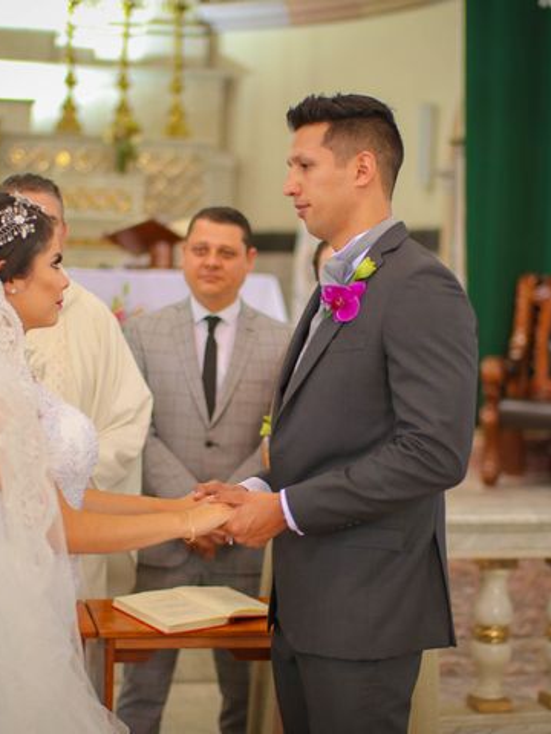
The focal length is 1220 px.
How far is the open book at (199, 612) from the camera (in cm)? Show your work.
Opposite edges: (112, 603), (267, 615)
Real span ≈ 38.2 cm
Span in the image = √((267 - 112)² + (615 - 603)²) = 155 px
Depth = focal length × real span / span in the image = 1220 × 38.2 / 155 = 300.7 cm
